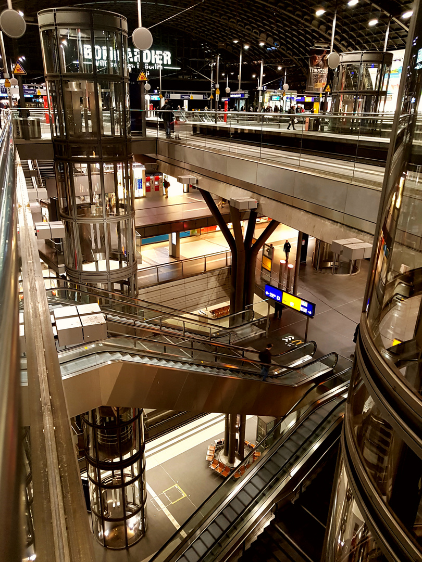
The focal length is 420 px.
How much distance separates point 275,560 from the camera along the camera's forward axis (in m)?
6.15

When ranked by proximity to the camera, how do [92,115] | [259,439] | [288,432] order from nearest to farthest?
[288,432] → [92,115] → [259,439]

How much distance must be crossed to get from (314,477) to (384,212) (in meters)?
6.54

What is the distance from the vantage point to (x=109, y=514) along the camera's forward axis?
38.9 ft

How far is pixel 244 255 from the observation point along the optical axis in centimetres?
1648

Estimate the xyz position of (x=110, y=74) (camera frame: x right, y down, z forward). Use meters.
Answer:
(-2.33, -4.79, 9.79)

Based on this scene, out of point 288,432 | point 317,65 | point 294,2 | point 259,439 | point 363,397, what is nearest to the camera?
point 363,397

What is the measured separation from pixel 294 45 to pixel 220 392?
1710 inches

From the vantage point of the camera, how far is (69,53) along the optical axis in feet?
30.9

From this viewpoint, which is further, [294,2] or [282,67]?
[282,67]

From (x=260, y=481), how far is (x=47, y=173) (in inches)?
744

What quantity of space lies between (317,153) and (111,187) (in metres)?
5.18

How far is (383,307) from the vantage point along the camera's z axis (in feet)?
6.82

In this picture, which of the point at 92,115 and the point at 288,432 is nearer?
the point at 288,432

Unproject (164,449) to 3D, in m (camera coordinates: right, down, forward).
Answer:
(-1.91, 7.00, 17.47)

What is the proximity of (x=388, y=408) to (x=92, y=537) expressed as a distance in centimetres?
138

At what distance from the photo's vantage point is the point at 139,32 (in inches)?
434

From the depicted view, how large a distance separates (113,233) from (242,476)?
6.68 m

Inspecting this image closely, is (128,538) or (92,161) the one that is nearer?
(92,161)

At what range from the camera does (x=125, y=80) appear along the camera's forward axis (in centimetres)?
1023

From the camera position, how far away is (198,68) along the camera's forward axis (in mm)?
55562

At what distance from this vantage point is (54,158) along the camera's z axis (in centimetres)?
1072

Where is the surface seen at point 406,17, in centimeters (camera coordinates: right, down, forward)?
(1287, -1737, 2783)
